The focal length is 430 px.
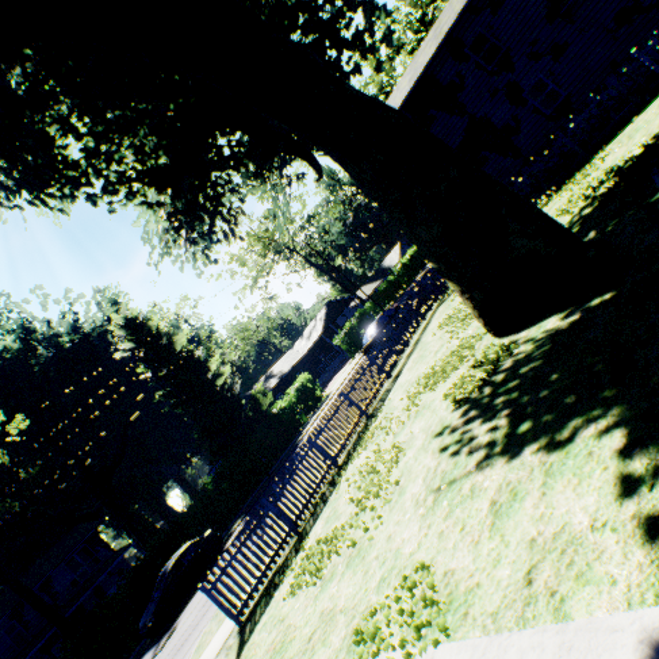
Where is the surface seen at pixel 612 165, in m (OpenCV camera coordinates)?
(7.46, -4.32, 12.09)

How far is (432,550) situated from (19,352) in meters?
54.0

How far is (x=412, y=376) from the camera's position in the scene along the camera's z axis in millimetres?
13981

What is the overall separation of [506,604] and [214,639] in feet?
29.8

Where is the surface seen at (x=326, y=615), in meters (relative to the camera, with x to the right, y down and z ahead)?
(-0.06, 4.27, 6.45)

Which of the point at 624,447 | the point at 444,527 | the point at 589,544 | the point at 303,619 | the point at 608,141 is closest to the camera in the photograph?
the point at 589,544

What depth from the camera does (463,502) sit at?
5.64 metres

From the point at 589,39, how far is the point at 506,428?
69.2ft

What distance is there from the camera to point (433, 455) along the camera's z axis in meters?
7.64

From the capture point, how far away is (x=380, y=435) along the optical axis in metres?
11.8

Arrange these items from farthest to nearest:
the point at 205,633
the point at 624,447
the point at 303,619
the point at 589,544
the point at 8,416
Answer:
the point at 8,416, the point at 205,633, the point at 303,619, the point at 624,447, the point at 589,544

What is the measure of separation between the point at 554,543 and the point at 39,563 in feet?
161

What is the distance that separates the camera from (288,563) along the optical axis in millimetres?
10016

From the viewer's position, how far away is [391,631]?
4.81m

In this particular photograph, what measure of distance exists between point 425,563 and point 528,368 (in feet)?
11.3

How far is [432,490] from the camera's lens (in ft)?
21.8

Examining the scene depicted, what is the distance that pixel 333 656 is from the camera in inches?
214

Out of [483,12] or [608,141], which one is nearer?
[608,141]

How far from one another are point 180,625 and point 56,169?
16.1 metres

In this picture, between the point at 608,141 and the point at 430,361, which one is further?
the point at 608,141

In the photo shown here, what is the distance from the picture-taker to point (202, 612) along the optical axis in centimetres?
1412

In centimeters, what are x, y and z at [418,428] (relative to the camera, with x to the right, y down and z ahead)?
(189, 214, 946)

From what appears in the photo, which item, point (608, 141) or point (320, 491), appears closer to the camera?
point (320, 491)
